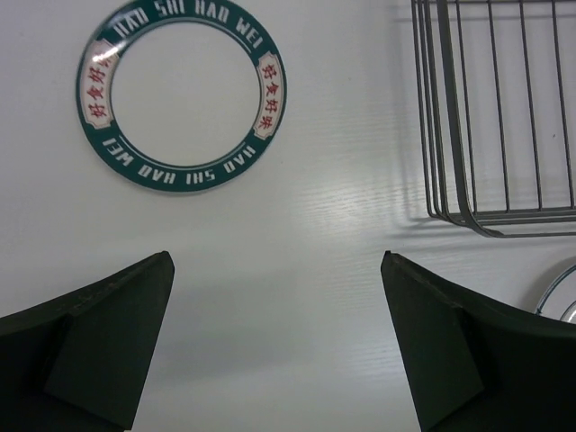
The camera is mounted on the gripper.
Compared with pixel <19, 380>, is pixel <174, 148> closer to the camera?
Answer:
No.
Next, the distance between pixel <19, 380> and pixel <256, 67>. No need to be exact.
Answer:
30 centimetres.
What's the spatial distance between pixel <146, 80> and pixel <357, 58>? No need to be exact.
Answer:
19 centimetres.
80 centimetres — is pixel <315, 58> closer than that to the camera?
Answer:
Yes.
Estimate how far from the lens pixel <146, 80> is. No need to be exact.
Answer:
31 centimetres.
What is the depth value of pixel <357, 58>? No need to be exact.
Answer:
33 centimetres.
